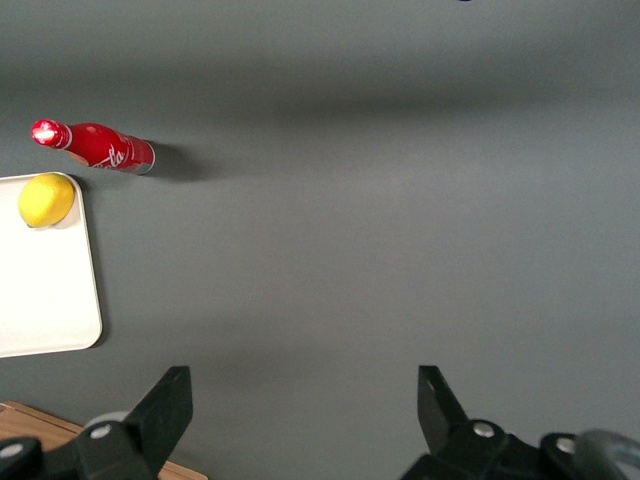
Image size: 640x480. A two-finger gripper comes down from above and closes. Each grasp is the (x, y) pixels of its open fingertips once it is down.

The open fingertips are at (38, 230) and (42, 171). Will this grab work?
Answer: Yes

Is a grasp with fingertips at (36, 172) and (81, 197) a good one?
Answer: Yes

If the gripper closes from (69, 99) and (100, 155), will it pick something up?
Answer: No

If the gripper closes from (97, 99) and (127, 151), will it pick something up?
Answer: No

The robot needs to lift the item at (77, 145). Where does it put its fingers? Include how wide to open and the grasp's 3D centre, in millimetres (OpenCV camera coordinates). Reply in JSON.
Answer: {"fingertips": [[56, 159], [71, 115]], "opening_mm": 52, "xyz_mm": [-291, -115, 426]}

